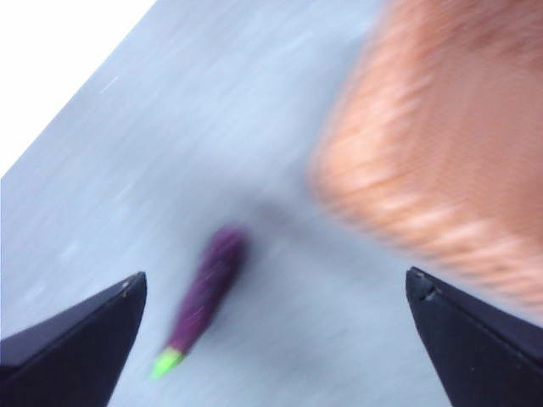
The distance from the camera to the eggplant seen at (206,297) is 389 mm.
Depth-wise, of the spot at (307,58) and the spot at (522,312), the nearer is the spot at (522,312).
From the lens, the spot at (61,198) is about 537 mm away.
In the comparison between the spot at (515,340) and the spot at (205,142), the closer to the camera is the spot at (515,340).
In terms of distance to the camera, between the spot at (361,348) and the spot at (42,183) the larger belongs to the spot at (42,183).
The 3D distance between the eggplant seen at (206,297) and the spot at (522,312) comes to 286 mm.
